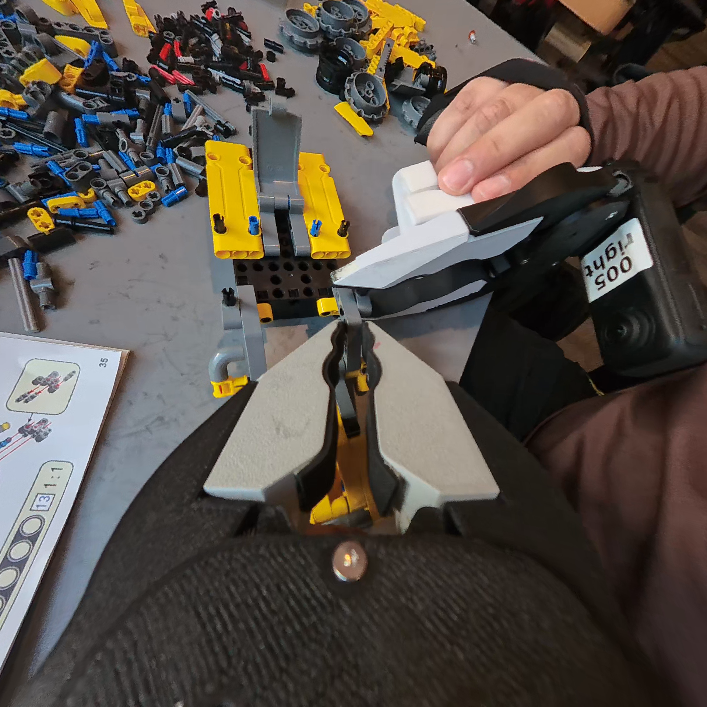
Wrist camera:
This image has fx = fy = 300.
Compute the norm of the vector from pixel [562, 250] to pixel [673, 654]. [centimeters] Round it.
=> ~23 centimeters
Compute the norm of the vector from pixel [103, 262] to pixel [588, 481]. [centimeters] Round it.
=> ~37 centimeters
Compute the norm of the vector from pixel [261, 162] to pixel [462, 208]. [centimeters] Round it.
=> ~10 centimeters
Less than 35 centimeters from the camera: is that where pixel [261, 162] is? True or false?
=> True
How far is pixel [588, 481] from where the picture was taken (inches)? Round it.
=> ~10 inches
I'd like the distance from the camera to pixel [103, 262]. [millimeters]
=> ~158 millimeters
